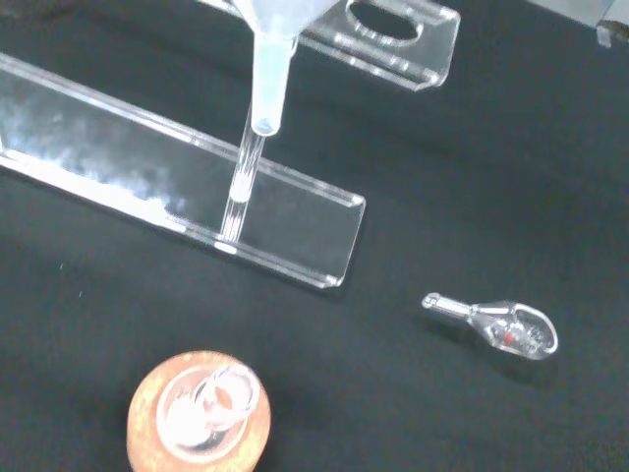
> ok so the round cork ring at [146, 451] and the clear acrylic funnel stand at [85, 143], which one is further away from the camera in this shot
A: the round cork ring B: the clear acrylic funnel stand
B: the clear acrylic funnel stand
